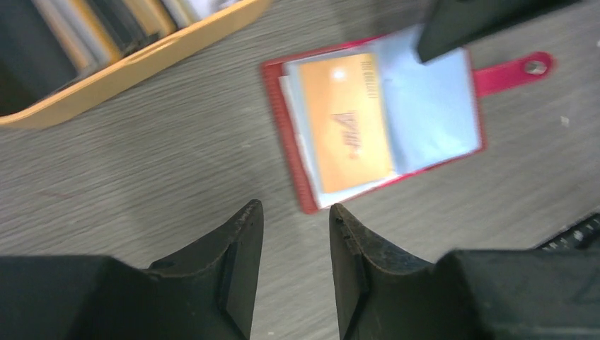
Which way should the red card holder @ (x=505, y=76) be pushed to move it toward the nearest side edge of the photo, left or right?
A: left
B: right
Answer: B
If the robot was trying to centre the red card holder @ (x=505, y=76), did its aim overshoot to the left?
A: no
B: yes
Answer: B
